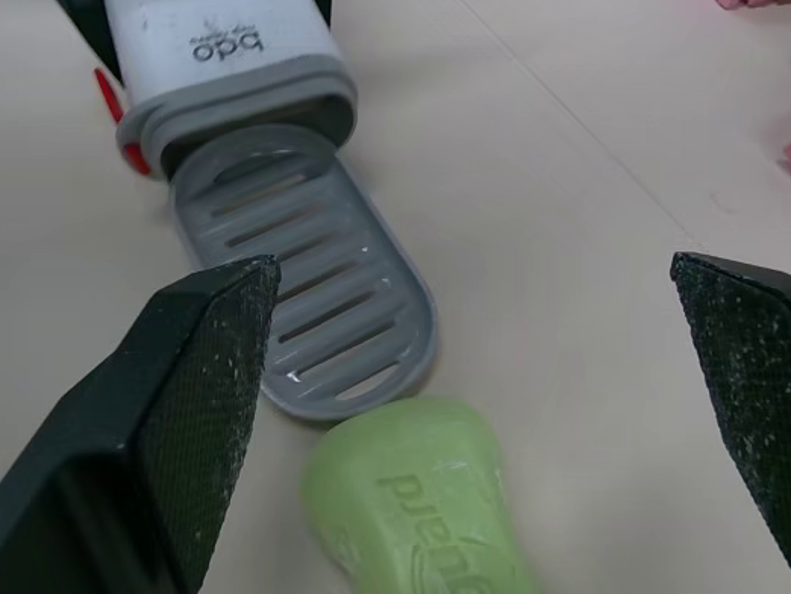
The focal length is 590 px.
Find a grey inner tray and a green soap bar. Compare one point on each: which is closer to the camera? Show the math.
Grey inner tray: pixel (261, 191), depth ≈ 19.4 cm
Green soap bar: pixel (403, 481), depth ≈ 13.2 cm
Depths: 13.2 < 19.4
Closer to the camera: green soap bar
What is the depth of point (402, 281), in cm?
18.9
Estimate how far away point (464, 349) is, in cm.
18.0
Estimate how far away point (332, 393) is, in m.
0.17
